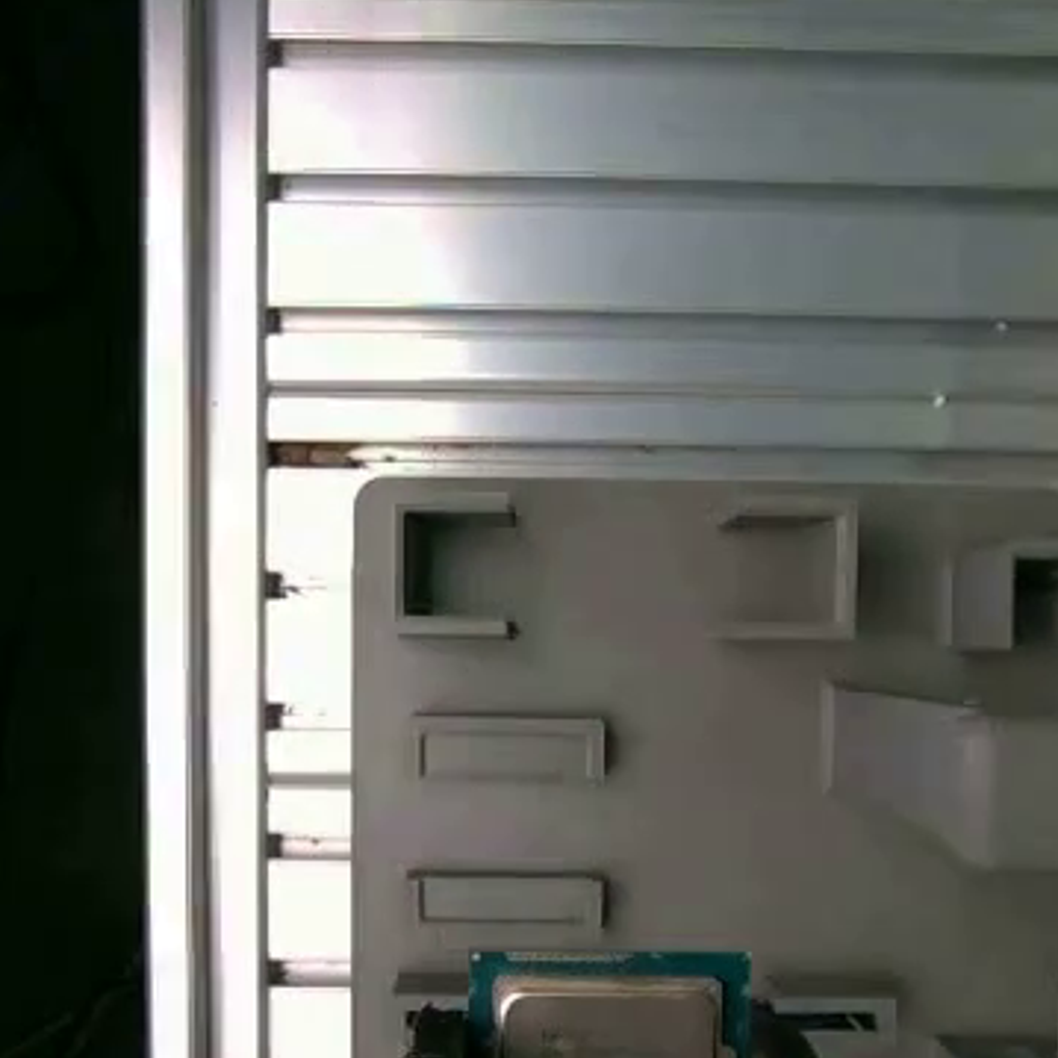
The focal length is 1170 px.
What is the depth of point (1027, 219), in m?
0.353
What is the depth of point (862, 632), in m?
0.353
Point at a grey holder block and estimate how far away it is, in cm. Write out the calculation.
Location: (1018, 794)
Endpoints: (956, 855), (978, 713)
Span in pixels = √((978 - 956)² + (855 - 713)²) = 144 px
Real span ≈ 2.8 cm
Distance = focal length · real span / span in pixels = 1170 · 2.8 / 144 = 22.8 cm
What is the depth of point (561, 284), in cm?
35.3
